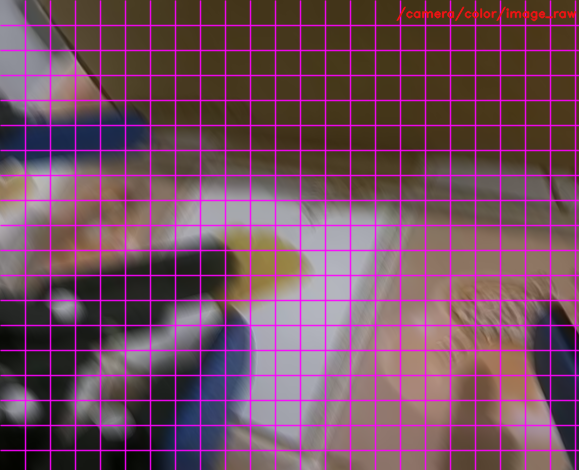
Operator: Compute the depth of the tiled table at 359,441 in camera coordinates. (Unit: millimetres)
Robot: 146 mm
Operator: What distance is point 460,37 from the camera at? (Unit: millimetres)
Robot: 131 mm
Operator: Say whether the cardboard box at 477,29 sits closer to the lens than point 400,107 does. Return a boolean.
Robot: True
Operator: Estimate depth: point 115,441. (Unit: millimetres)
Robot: 77 mm
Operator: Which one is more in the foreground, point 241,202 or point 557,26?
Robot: Point 557,26
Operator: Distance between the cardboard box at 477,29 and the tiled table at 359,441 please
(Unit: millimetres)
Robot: 124 mm
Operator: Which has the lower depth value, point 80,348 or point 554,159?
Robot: Point 80,348
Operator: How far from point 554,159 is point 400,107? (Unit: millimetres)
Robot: 56 mm
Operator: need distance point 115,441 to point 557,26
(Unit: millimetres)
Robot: 136 mm
